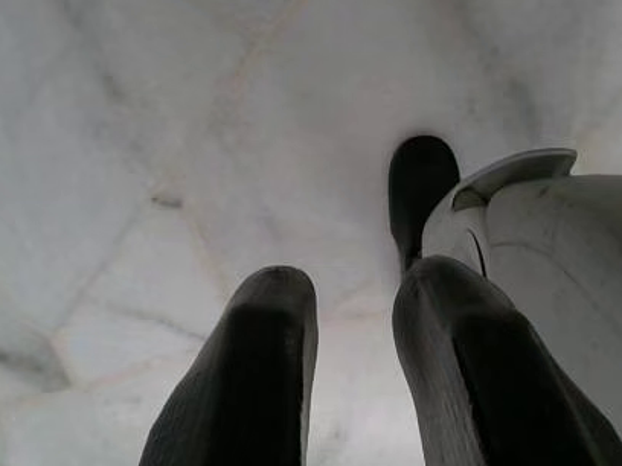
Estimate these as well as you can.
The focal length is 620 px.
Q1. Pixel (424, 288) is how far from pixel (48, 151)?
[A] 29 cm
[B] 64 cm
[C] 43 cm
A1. B

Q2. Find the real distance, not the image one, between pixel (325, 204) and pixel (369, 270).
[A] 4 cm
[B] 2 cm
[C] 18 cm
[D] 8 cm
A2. D

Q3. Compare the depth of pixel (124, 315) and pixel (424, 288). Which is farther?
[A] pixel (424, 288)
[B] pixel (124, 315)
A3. B

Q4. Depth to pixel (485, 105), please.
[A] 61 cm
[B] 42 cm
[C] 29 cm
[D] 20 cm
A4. A

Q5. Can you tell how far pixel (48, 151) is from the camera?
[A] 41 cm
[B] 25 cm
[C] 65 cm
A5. C

